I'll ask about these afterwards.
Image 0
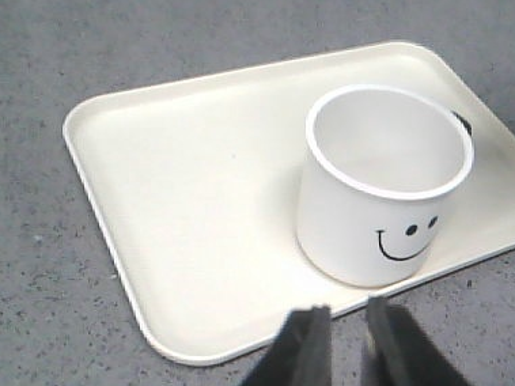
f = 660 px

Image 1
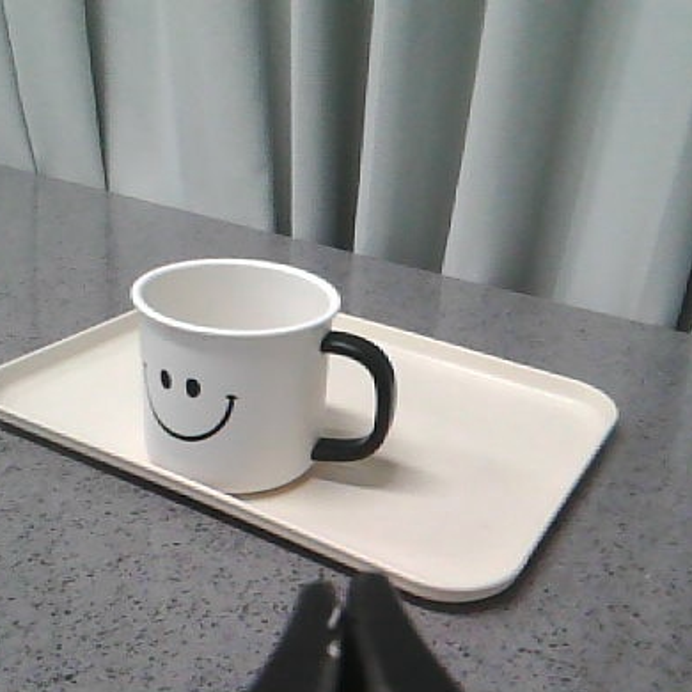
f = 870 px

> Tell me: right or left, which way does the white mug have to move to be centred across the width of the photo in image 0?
left
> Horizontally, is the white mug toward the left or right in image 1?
left
